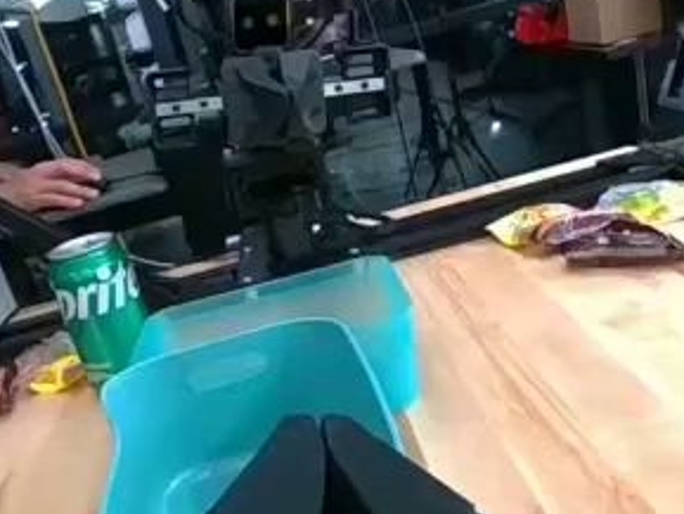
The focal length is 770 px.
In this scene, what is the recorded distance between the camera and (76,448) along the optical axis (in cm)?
53.5

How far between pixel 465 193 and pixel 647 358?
46.5 cm

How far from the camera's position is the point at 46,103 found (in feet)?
11.971

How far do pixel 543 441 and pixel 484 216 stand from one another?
1.327 feet

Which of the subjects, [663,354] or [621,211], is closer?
[663,354]

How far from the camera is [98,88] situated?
3647 millimetres

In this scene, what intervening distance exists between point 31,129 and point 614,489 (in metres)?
3.730

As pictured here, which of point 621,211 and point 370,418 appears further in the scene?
point 621,211

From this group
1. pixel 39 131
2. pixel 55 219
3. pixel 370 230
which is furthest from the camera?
pixel 39 131

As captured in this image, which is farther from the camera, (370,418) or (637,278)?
(637,278)

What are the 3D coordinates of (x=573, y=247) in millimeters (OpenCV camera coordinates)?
(190, -6, 665)

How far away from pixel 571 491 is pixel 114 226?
0.947 meters

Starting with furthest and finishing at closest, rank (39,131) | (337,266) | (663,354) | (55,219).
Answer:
(39,131) > (55,219) > (337,266) > (663,354)

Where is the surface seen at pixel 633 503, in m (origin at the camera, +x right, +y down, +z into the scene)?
(0.134, 0.115, 0.365)

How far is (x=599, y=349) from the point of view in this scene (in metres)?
0.509

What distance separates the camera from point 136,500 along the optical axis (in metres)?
0.396

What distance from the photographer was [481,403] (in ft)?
1.561

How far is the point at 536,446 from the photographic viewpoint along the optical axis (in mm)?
423

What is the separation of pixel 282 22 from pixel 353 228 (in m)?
0.268

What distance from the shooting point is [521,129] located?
3715mm

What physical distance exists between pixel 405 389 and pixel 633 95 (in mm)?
2616

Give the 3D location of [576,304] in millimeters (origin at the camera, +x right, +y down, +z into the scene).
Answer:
(169, 36, 582)

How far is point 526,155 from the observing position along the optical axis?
3.708 metres
